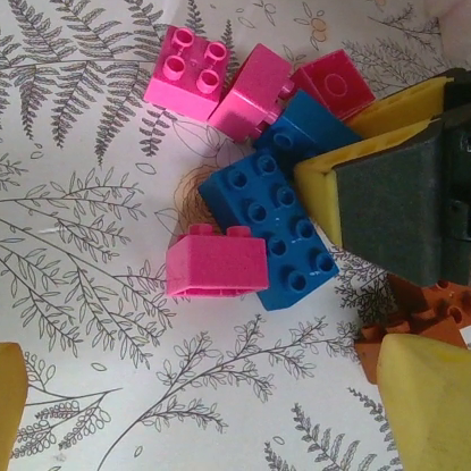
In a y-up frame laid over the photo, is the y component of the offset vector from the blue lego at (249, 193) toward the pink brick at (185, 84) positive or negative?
Positive.
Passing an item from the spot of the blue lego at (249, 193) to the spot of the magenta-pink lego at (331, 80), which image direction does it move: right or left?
Right.
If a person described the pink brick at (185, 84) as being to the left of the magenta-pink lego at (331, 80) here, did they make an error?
No.
